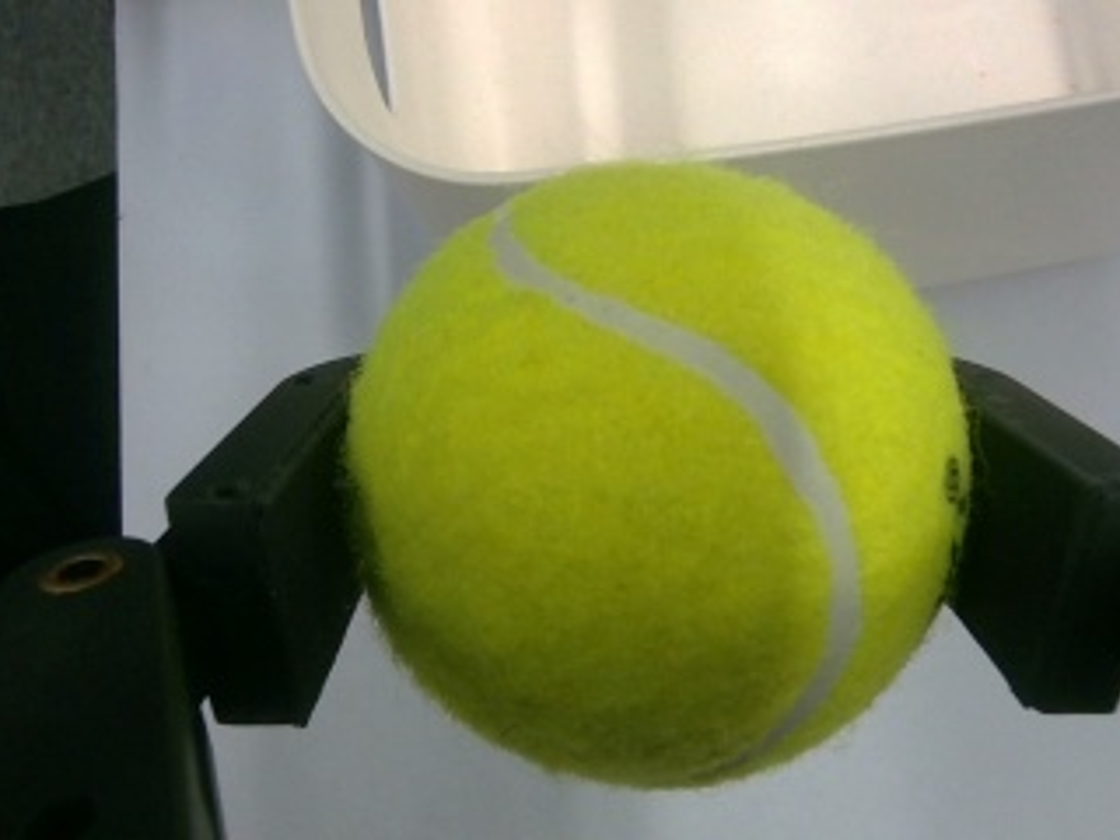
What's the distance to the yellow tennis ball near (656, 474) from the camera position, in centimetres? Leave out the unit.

6.8

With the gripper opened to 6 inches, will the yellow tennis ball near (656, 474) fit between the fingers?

Yep.

